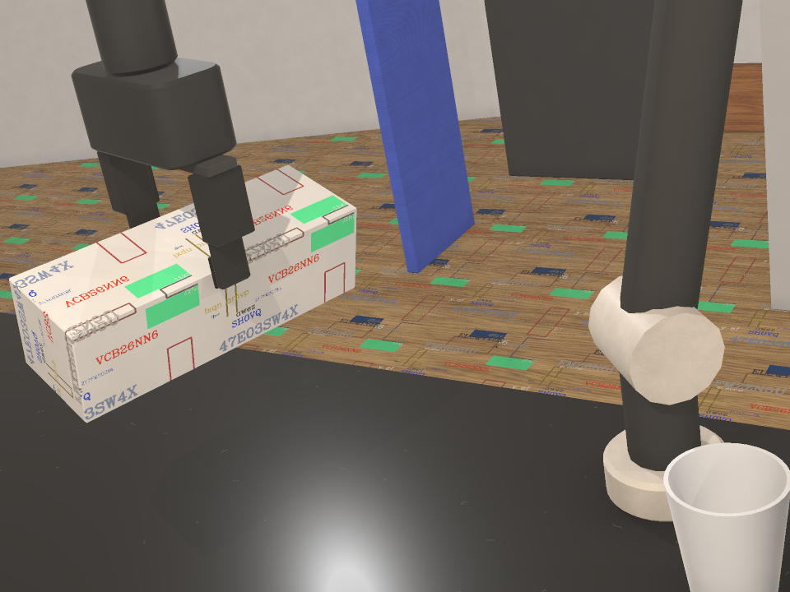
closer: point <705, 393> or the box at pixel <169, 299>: box at pixel <169, 299>
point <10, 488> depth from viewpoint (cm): 105
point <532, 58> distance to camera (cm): 345
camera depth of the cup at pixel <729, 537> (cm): 69
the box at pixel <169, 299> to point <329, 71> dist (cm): 381
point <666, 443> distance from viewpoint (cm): 83
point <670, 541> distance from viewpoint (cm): 82
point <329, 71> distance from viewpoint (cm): 437
